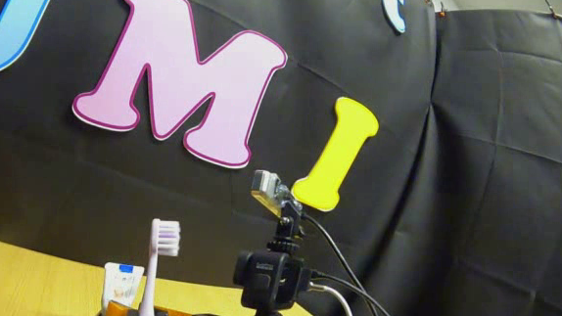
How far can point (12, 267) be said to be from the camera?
1.155 feet

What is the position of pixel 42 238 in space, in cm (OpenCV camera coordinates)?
(-43.4, 17.5, 44.4)

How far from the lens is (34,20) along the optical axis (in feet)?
1.139

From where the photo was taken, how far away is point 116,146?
48.3 centimetres

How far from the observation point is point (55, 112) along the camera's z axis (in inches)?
16.07

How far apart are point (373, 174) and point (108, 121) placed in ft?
2.248

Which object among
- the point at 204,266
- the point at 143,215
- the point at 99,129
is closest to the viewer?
the point at 99,129

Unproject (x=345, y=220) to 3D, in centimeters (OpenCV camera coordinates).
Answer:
(18.3, 18.2, 83.4)

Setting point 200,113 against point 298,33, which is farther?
point 298,33

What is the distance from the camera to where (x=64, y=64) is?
0.398 meters

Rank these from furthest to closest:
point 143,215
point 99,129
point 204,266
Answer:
1. point 204,266
2. point 143,215
3. point 99,129

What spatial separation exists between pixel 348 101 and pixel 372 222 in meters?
0.403

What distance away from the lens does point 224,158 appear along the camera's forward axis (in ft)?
1.975

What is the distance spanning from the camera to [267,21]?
60.5 cm

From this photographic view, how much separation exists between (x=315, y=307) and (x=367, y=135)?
598 millimetres

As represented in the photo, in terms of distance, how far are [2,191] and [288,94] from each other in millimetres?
606

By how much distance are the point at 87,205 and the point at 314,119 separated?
1.701ft

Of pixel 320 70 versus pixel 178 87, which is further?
pixel 320 70

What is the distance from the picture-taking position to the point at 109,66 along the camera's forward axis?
442 mm

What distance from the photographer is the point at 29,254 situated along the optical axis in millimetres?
421

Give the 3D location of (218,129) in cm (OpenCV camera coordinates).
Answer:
(-11.5, -6.1, 58.3)

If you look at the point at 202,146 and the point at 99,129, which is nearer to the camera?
the point at 99,129

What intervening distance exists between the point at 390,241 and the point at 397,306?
0.832 ft
